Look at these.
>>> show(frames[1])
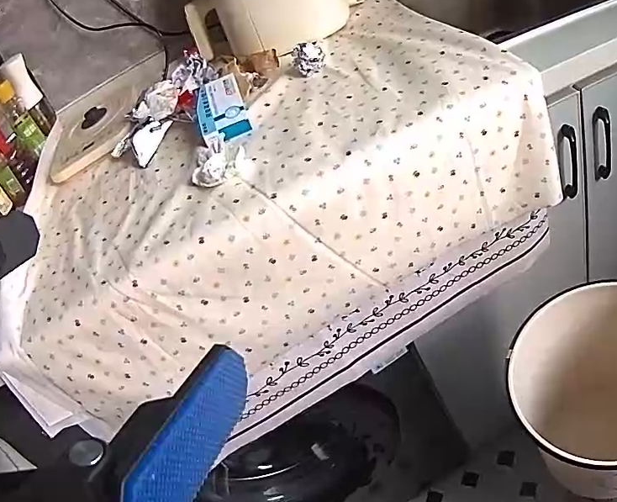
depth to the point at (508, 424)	1.063 m
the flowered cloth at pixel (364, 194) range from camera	0.537 m
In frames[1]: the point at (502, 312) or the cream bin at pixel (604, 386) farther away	the point at (502, 312)
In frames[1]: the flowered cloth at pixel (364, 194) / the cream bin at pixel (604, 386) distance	0.478 m
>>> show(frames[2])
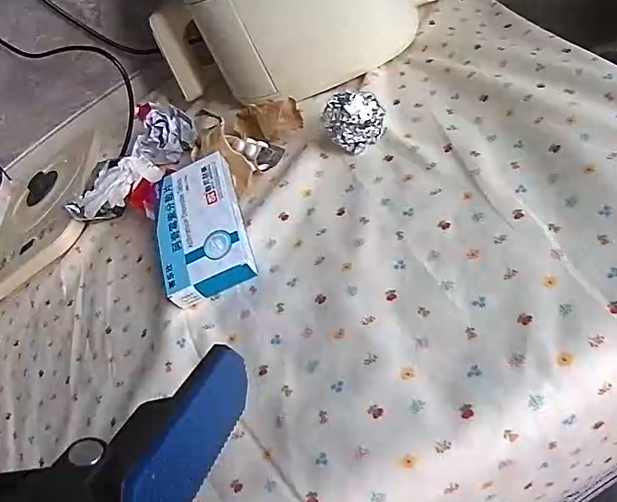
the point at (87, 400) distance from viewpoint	0.363 m
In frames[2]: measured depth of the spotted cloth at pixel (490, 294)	0.266 m
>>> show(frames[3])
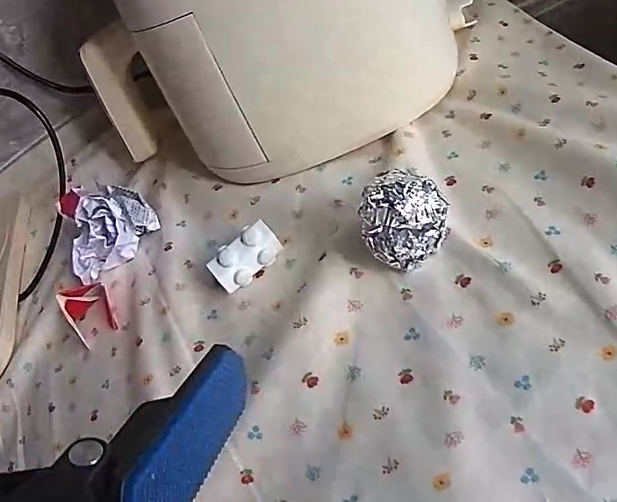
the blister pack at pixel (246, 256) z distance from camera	0.290 m
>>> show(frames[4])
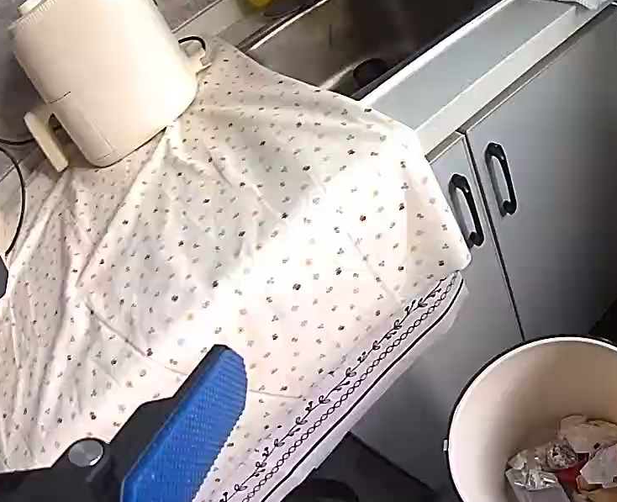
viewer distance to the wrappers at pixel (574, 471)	0.597 m
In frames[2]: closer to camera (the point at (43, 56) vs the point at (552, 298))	the point at (552, 298)
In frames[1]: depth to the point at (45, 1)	0.825 m
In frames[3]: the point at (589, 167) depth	0.247 m
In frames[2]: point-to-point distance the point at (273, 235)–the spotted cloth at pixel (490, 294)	0.170 m
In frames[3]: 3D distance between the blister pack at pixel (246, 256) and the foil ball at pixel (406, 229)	0.094 m
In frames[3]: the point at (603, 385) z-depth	0.183 m
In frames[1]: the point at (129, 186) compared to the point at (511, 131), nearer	the point at (511, 131)
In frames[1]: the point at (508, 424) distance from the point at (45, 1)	1.306 m
